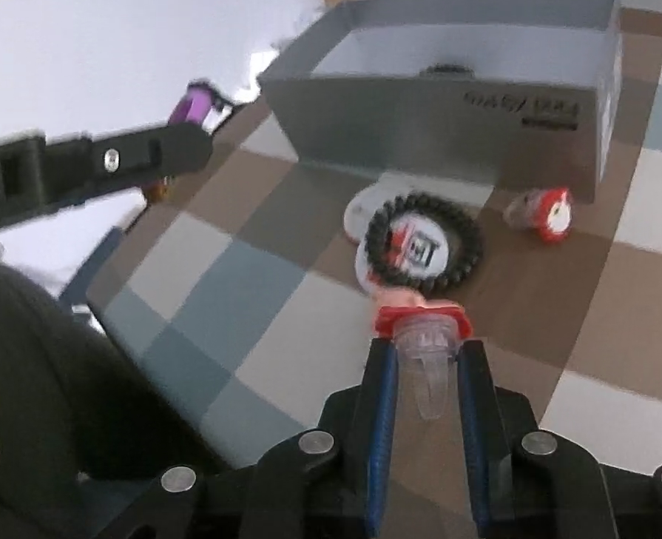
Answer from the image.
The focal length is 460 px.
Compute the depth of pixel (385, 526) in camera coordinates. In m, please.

0.14 metres.

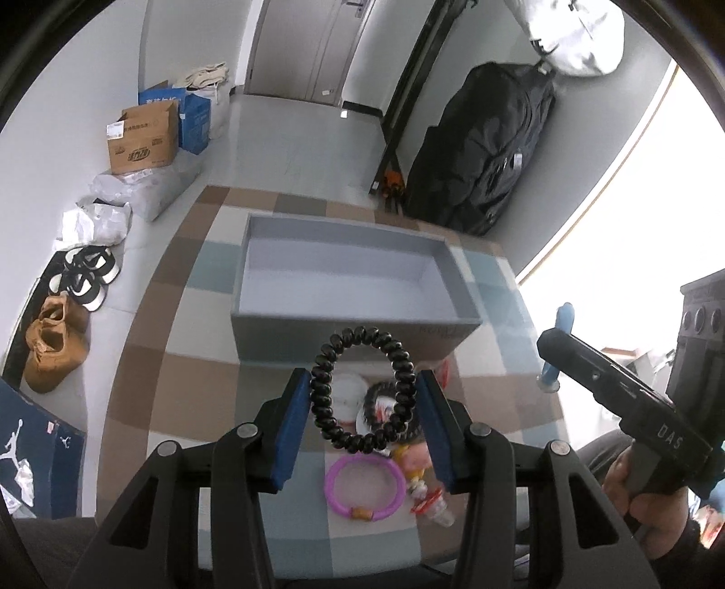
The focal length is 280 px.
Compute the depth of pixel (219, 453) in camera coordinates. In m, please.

0.06 metres.

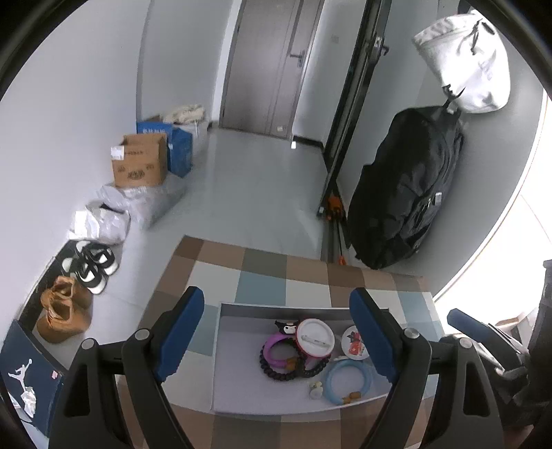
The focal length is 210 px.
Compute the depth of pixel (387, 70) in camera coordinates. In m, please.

0.72 metres.

